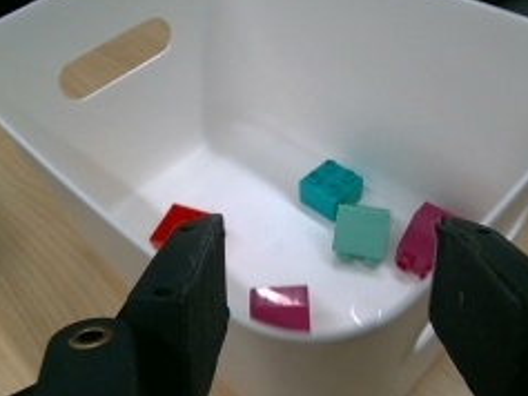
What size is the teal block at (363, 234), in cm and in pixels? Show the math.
Real size: about 3.1 cm
Opposite edges: (334, 231), (385, 237)
Apparent size = sqrt((385 - 334)^2 + (237 - 231)^2) = 51 px
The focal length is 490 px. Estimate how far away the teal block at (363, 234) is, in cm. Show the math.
Distance from the camera = focal length * real size / apparent size = 490 * 3.1 / 51 = 29.8 cm
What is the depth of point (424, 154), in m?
0.293
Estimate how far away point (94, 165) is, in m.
0.330
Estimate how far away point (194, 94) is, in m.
0.363
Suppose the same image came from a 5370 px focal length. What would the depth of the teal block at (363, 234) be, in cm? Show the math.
Distance from the camera = focal length * real size / apparent size = 5370 * 3.1 / 51 = 326.4 cm
